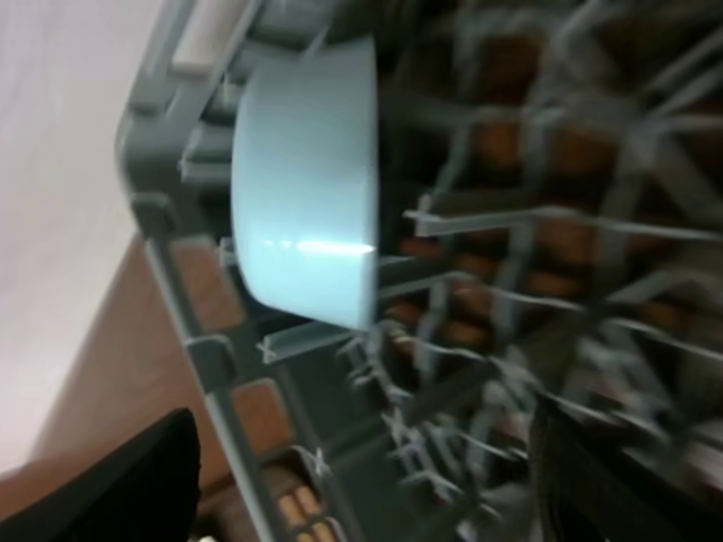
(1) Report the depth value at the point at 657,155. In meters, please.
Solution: 0.182m
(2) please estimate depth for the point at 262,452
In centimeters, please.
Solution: 25.3cm
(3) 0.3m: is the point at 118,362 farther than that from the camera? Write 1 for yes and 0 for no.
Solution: 1
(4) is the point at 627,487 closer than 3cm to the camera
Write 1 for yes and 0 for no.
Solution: 0
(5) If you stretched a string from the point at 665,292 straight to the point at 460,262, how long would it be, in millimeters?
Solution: 87mm
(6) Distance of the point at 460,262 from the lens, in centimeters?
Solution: 24.1cm
